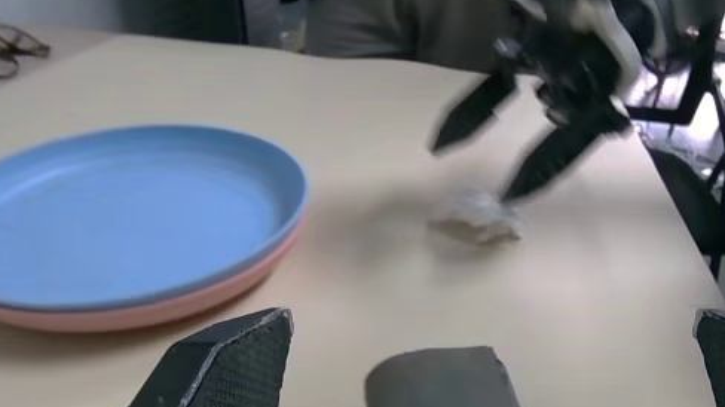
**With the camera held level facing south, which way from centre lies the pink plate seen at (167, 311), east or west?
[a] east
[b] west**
[a]

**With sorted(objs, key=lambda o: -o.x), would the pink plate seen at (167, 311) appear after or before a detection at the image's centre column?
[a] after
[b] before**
[a]

